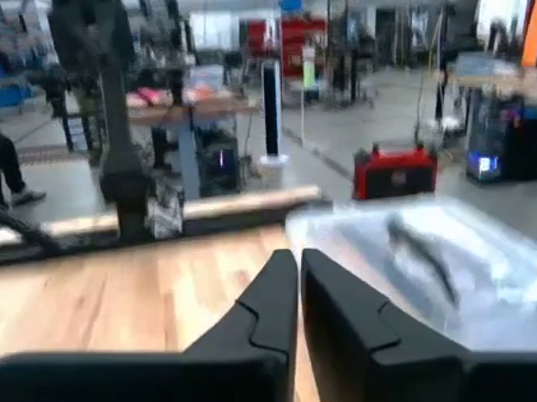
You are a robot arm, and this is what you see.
Q1. How far is the dark handle at column 401, row 234 from the end of the gripper fingers? A rough figure will do.
A1. I estimate 30 centimeters.

Q2. From the wrist camera, does the lid at column 468, row 276 show up left or right of the gripper?
A2. Right, no doubt.

Q3. In the gripper frame, how far must I translate up or down so I'm aligned with the lid at column 468, row 276? A rough figure will do.
A3. You need 11 centimeters down.

Q4. What is the distance between the camera and the lid at column 468, row 276? A rough figure will do.
A4. About 32 centimeters from the camera.

